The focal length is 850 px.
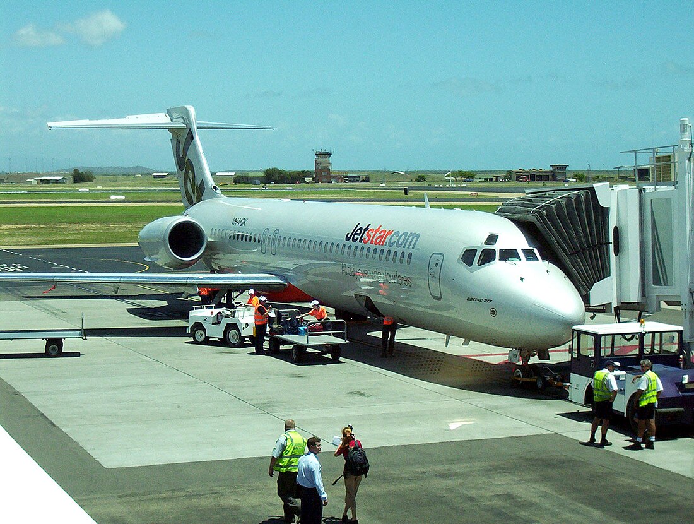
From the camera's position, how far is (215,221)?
3459 cm

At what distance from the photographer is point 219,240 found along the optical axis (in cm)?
3378

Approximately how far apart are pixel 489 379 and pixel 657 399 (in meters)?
5.85

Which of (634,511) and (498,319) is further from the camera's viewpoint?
(498,319)

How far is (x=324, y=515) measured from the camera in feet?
38.1

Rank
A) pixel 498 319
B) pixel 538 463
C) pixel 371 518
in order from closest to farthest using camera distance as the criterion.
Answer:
pixel 371 518
pixel 538 463
pixel 498 319

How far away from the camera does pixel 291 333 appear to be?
2438cm

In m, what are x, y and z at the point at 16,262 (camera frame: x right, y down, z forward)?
(-19.69, 0.02, 50.38)

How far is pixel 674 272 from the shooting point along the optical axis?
754 inches

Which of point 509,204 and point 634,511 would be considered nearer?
point 634,511

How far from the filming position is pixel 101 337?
27562 millimetres

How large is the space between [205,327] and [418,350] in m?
6.71

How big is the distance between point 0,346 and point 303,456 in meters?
18.0

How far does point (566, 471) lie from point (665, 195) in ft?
28.0

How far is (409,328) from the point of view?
29.6m

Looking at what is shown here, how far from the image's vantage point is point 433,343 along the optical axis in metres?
26.5

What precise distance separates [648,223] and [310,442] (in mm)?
12277

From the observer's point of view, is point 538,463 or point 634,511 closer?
point 634,511

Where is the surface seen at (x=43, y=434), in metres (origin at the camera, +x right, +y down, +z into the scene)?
(-5.47, 3.11, 15.25)

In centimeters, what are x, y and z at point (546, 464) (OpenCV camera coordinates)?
(324, 329, 1376)

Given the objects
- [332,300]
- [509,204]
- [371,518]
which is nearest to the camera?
[371,518]

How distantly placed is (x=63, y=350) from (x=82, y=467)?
40.8ft

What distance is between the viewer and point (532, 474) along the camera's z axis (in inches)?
518
